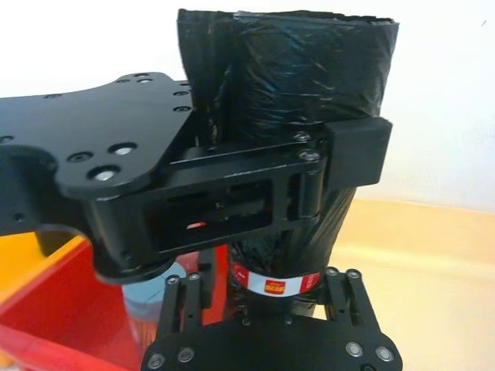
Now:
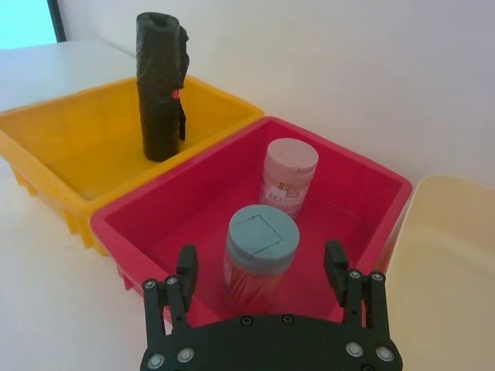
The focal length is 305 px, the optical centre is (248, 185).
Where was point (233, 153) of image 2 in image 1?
hidden
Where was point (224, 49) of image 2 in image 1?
hidden
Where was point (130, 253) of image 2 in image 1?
[29, 343]
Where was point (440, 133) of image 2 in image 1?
hidden
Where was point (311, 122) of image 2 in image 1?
hidden
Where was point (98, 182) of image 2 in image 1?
out of view
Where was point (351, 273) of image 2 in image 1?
on the gripper
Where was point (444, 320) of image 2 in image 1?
hidden
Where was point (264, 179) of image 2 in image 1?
hidden
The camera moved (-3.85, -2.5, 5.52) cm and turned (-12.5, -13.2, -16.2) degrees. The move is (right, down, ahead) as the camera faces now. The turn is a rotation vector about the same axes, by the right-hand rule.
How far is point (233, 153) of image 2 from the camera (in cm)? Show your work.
Match in image 1: hidden, so can't triangulate
Depth ≈ 32.3 cm
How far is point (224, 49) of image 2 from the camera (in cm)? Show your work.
Match in image 1: hidden, so can't triangulate
Depth ≈ 47.6 cm
